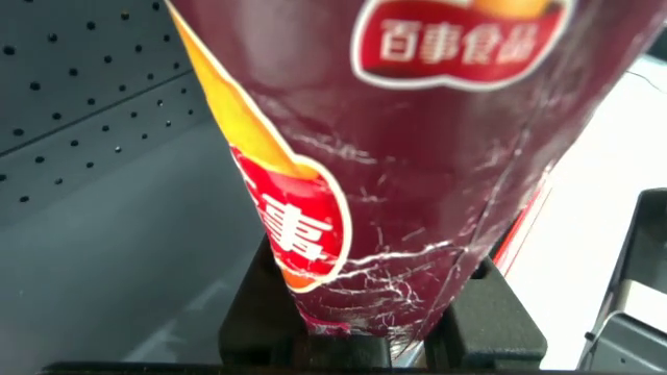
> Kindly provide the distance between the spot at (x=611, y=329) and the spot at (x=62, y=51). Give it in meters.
about 0.590 m
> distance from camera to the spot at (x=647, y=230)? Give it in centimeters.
about 46.3 cm
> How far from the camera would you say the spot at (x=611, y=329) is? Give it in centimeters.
about 38.8 cm
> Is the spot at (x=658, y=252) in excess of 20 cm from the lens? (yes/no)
yes
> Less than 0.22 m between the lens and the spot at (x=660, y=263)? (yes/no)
no
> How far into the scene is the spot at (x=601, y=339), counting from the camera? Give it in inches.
about 15.3 in
